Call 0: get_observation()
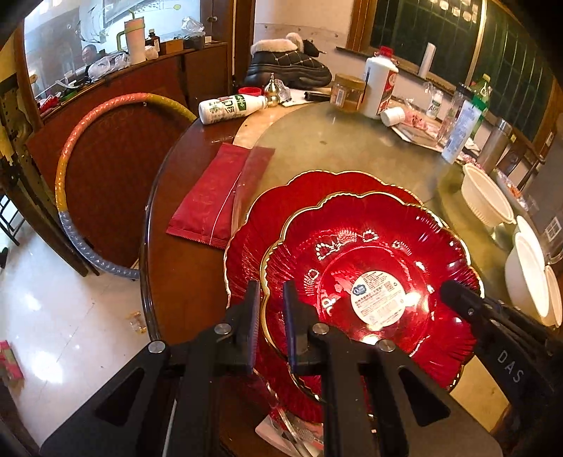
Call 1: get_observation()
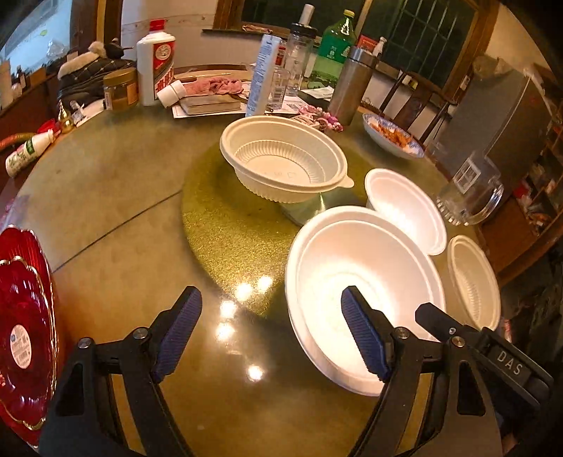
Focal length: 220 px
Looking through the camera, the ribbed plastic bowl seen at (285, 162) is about 29.0 centimeters away.
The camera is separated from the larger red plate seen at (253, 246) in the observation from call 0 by 14.4 centimeters.
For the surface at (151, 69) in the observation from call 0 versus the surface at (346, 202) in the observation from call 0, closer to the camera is the surface at (346, 202) in the observation from call 0.
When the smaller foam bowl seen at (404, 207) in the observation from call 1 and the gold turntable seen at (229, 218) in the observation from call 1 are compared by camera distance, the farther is the smaller foam bowl.
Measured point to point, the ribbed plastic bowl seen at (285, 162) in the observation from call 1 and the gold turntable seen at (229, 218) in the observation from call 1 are 12.1 centimeters apart.
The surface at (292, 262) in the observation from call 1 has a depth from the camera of 13.6 centimeters.
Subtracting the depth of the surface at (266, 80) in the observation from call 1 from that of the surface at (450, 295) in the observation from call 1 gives -10.1 centimeters.
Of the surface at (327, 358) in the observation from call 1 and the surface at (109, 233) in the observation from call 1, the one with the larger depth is the surface at (109, 233) in the observation from call 1.
